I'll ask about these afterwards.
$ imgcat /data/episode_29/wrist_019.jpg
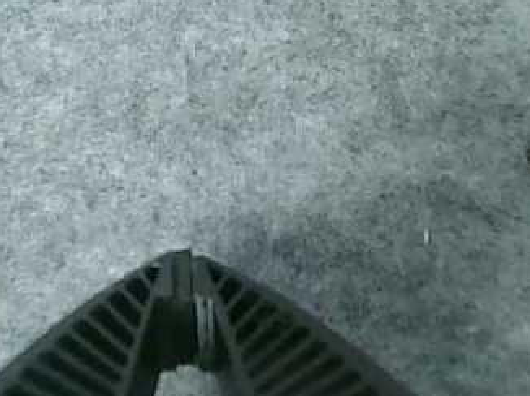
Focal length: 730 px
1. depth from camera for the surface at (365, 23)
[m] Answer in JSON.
{"result_m": 0.191}
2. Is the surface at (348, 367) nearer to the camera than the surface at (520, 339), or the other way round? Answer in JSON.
{"result": "surface at (348, 367)"}
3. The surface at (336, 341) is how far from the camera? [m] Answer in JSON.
{"result_m": 0.100}
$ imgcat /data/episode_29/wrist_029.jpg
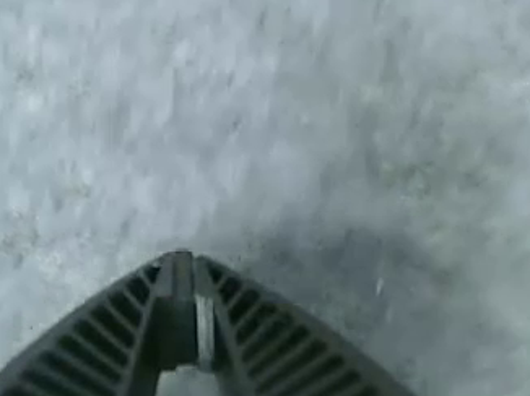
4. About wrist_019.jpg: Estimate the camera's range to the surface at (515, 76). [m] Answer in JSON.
{"result_m": 0.185}
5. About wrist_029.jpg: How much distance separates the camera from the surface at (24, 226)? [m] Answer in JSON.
{"result_m": 0.172}
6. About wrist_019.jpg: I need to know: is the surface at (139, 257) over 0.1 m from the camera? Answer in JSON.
{"result": true}
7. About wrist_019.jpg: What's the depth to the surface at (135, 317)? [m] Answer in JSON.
{"result_m": 0.115}
